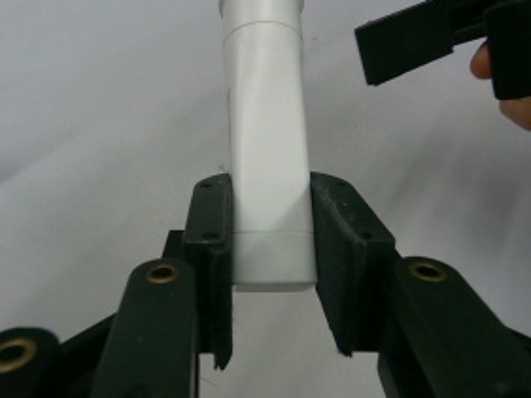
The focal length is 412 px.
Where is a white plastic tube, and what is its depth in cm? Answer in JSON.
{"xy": [267, 133], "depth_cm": 9.4}
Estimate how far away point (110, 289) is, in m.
0.176
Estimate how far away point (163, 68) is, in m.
0.279
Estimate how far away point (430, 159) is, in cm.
26.1
